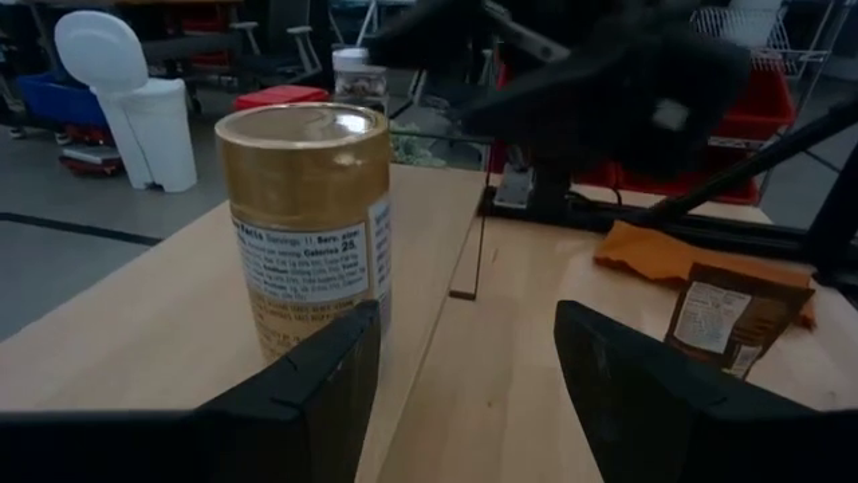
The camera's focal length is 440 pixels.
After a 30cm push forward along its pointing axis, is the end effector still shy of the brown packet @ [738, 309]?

No

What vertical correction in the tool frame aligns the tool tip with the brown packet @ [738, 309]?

Move the gripper 10.8cm down.

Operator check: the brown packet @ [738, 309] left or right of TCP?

Hmm, right.

